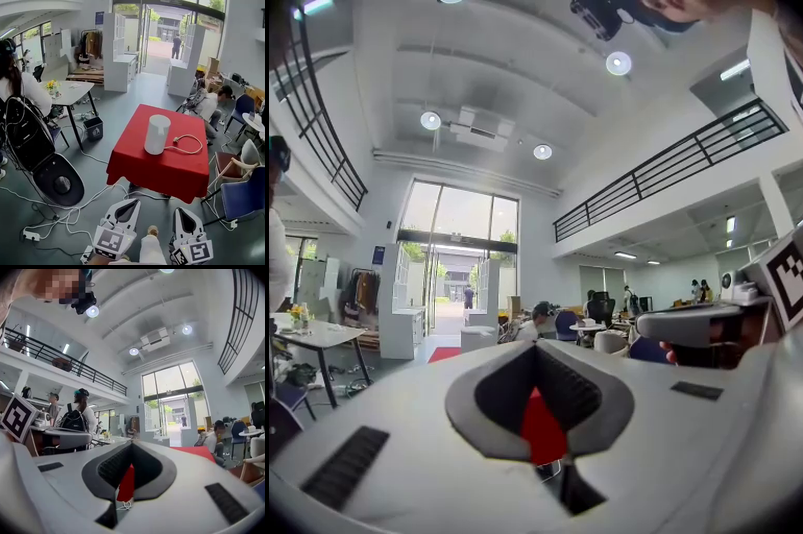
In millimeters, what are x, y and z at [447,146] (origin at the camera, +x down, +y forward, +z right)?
(-3084, 3070, -2223)

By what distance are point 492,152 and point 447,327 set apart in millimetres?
4517

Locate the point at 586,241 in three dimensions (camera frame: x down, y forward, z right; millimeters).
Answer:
(-570, 3425, 1135)

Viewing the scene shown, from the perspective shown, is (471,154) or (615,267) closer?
(471,154)

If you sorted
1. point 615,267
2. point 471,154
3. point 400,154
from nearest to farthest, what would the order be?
point 400,154 → point 471,154 → point 615,267

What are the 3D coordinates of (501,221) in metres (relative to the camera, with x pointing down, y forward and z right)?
(-1.220, 4.052, -0.901)

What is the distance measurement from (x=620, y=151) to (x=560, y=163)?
1753 millimetres

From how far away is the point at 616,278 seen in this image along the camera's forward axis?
5.230m

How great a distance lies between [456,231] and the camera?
3.446 meters

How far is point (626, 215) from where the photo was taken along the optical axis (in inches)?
104.06

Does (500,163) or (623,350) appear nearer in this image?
(623,350)

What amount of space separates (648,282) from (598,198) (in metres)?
3.585

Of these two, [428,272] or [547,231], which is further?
[547,231]

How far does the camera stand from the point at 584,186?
3522mm

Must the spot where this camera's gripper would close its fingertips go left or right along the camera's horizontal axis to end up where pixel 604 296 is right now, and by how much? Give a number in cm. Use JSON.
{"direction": "right", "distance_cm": 107.8}

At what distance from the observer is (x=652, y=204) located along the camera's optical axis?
2.219m

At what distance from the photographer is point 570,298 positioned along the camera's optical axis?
4337 millimetres

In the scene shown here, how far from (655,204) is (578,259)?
8.895 feet

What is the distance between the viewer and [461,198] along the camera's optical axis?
3597 mm

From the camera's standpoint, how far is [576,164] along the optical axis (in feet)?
12.107

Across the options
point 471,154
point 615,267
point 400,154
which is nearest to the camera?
point 400,154

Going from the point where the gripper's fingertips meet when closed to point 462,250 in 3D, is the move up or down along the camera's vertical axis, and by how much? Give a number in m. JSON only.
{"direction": "up", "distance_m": 0.470}

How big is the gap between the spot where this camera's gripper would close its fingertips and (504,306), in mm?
3848

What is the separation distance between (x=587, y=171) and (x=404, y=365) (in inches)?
202.54

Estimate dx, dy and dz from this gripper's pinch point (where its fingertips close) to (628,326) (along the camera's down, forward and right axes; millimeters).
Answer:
(813, 1950, 1348)

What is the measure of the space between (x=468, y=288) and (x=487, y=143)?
3.566 meters

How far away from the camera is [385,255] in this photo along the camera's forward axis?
5.985 feet
